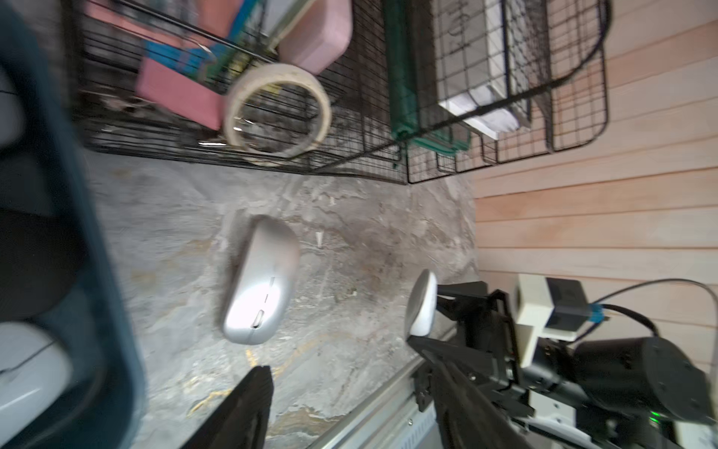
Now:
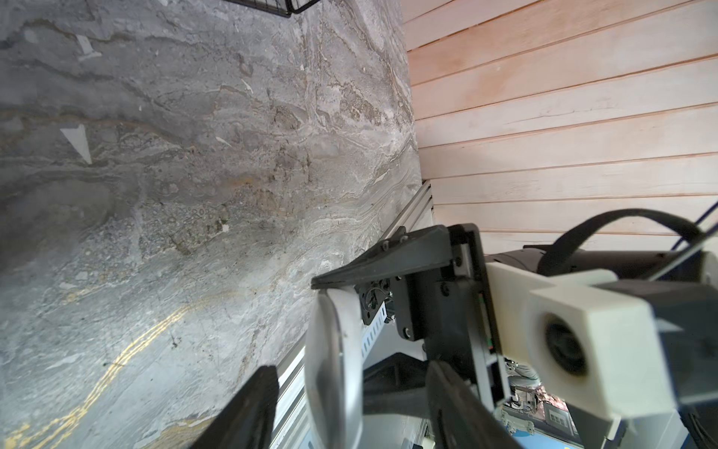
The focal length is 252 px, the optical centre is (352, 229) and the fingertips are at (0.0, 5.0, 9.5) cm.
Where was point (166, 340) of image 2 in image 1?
[316, 349]
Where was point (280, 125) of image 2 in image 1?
[391, 240]
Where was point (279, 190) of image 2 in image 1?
[383, 279]
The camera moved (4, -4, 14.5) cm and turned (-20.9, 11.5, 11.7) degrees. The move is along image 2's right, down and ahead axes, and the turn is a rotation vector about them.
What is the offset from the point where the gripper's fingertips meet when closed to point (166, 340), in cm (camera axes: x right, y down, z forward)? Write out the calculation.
In image 1: (316, 349)
Lens distortion: small
With the camera's turn undone = (316, 349) rotated by (20.9, -11.5, -11.7) degrees = (284, 261)
Parallax in x = 284 - 166 = 118 px
Pixels from centre = 284 - 352 = -68 px
Depth = (focal length · move right - pixels from centre · move ahead) / parallax = (252 · 4 - (-68) · 14.5) / 118 = (1008 - (-986)) / 118 = 1994 / 118 = 16.9 cm
Right of the camera ≈ -12.5 cm
Down from the camera ≈ 7.0 cm
From the fingertips = (right, down, depth) - fingertips = (-12.5, 7.0, 16.9) - (0.0, 5.0, 9.5) = (-12.5, 2.0, 7.4) cm
Between the fingers? no
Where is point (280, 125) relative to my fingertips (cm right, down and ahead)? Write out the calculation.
In image 1: (391, 240)
Lens distortion: small
With the camera's turn undone = (391, 240) rotated by (20.9, -11.5, -11.7) degrees = (332, 143)
Parallax in x = 332 - 280 = 52 px
Pixels from centre = 332 - 352 = -20 px
Depth = (focal length · move right - pixels from centre · move ahead) / parallax = (252 · 4 - (-20) · 14.5) / 52 = (1008 - (-290)) / 52 = 1298 / 52 = 25.0 cm
Right of the camera ≈ -7.1 cm
Down from the camera ≈ -9.7 cm
From the fingertips = (right, down, depth) - fingertips = (-7.1, -9.7, 25.0) - (0.0, 5.0, 9.5) = (-7.1, -14.7, 15.5) cm
Between the fingers? no
